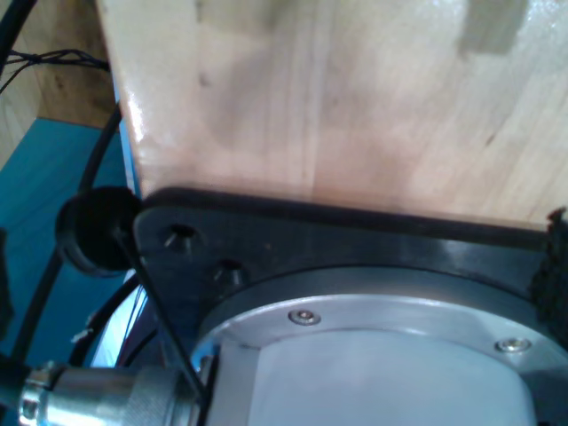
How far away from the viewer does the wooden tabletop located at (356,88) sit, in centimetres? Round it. 10 centimetres.
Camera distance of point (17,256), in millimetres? 1053 millimetres.
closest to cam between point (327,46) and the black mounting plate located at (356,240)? Point (327,46).
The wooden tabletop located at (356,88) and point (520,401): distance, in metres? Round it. 0.09 metres.
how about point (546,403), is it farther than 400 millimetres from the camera No.
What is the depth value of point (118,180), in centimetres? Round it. 119 centimetres.
